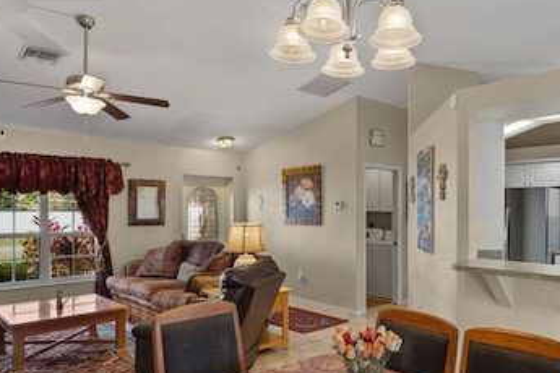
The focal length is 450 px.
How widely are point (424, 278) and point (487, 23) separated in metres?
2.20

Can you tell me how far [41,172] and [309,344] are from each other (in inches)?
152

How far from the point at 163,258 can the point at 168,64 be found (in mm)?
2770

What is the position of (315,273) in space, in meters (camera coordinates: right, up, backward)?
(0.53, -1.24, -6.24)

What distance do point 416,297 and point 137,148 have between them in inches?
177

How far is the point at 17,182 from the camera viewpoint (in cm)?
576

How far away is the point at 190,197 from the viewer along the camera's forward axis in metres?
7.74

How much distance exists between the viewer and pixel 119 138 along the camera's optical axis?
258 inches

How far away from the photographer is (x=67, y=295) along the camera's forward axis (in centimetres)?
614

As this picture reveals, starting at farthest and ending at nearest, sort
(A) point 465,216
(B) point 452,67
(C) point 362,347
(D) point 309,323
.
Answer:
(D) point 309,323
(B) point 452,67
(A) point 465,216
(C) point 362,347

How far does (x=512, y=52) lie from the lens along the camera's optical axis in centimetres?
358

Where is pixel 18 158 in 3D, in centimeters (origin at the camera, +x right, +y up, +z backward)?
(-302, 30, -580)

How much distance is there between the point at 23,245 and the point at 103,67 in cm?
295

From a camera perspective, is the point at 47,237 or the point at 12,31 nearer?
the point at 12,31

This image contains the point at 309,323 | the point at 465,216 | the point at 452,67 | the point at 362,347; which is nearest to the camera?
the point at 362,347

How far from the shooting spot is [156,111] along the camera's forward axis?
5.68 metres

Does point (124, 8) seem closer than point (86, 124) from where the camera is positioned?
Yes

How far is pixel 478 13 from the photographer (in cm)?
301

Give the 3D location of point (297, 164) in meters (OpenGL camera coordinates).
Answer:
(0.30, 0.30, -6.62)

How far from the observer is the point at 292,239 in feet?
21.9

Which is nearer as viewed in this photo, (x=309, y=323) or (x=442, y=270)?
(x=442, y=270)

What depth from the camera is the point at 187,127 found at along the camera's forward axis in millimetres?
6279

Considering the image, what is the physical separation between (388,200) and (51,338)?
478 cm
